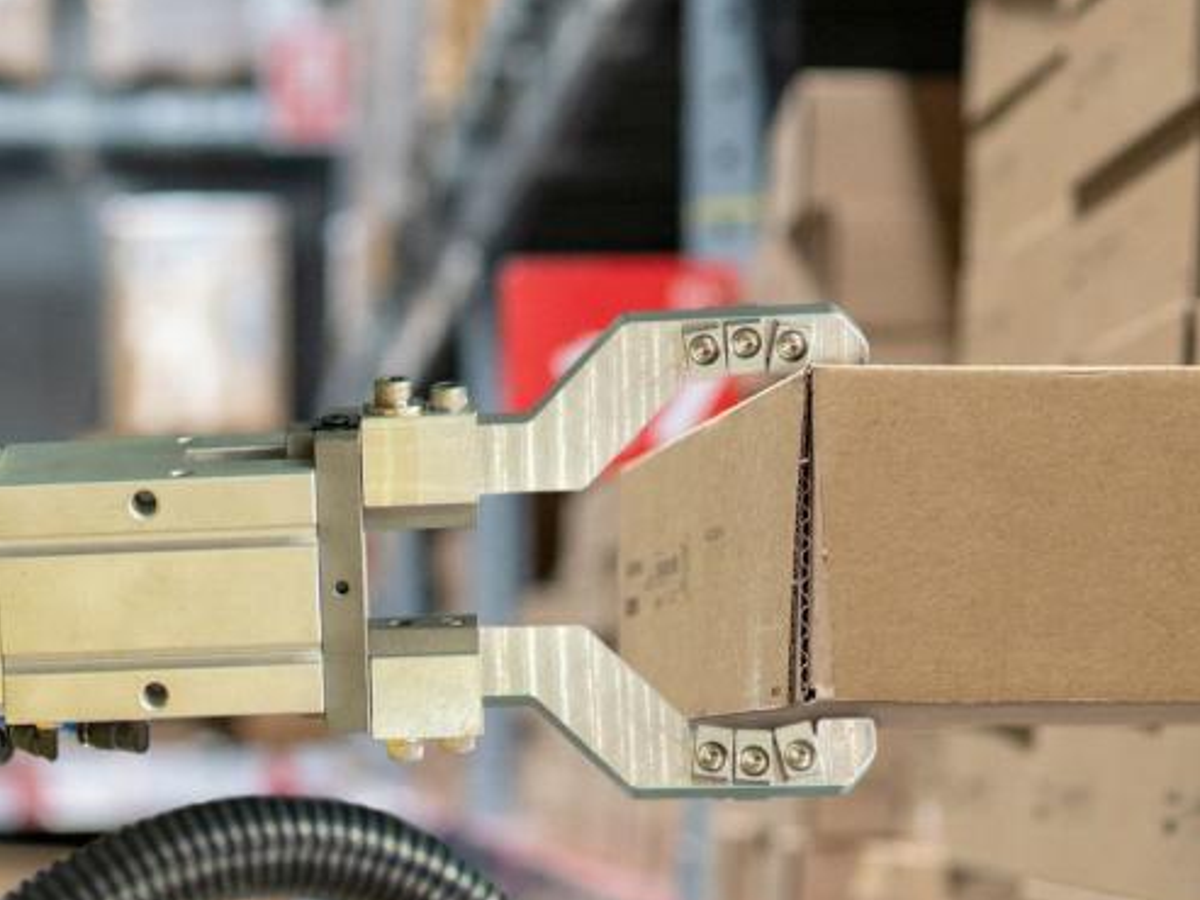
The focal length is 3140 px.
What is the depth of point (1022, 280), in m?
1.801
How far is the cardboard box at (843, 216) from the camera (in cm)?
230.3
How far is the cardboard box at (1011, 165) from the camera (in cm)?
182.5
